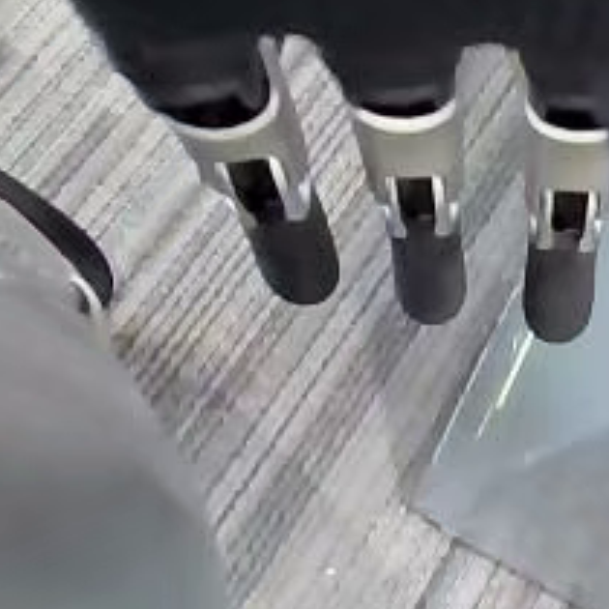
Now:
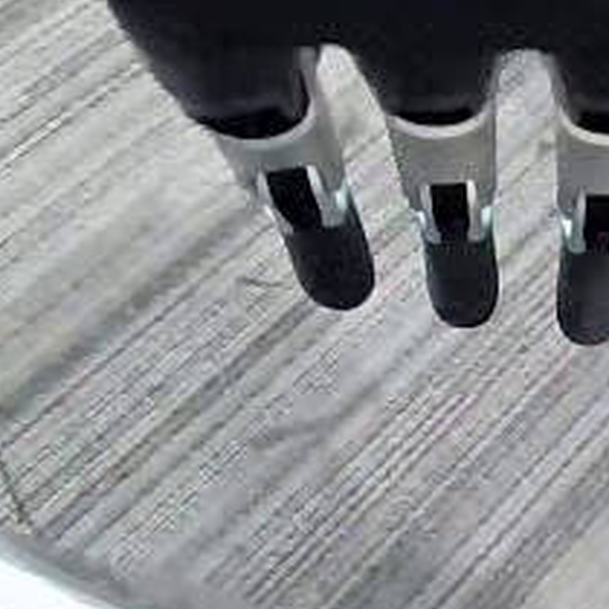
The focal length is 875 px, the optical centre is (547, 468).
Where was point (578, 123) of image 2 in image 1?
on the gripper
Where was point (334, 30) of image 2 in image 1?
on the gripper
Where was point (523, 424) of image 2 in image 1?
[261, 351]
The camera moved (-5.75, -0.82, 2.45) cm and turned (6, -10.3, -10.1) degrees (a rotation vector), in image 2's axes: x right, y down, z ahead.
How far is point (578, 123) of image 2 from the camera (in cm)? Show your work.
Same point in image 1: it moves with the camera, so can't triangulate
Depth ≈ 11.1 cm
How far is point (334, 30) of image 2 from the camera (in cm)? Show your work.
Same point in image 1: it moves with the camera, so can't triangulate
Depth ≈ 6.7 cm
